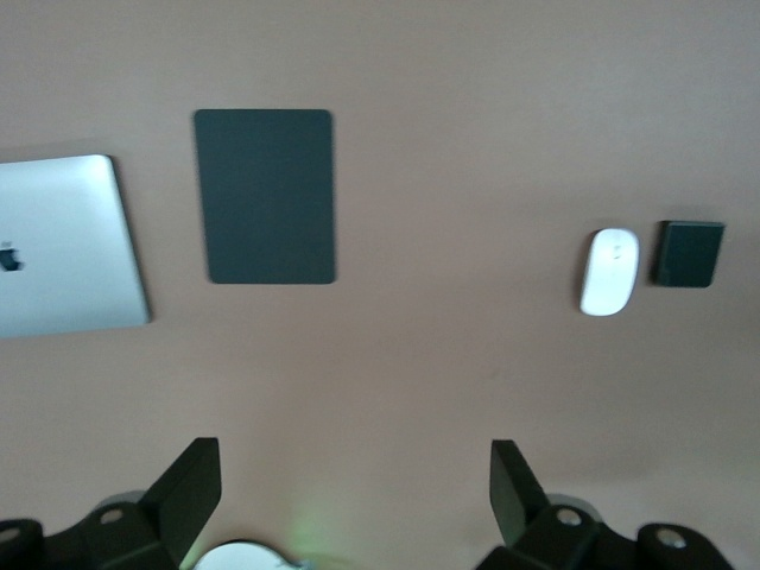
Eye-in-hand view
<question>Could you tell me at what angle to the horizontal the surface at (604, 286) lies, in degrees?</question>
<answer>6</answer>
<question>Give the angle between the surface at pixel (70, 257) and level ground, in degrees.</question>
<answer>2</answer>
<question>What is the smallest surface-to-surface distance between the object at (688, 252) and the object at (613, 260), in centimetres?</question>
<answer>3.3</answer>
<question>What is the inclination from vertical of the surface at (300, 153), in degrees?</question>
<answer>89</answer>
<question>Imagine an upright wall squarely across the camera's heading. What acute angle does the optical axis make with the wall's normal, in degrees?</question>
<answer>74</answer>
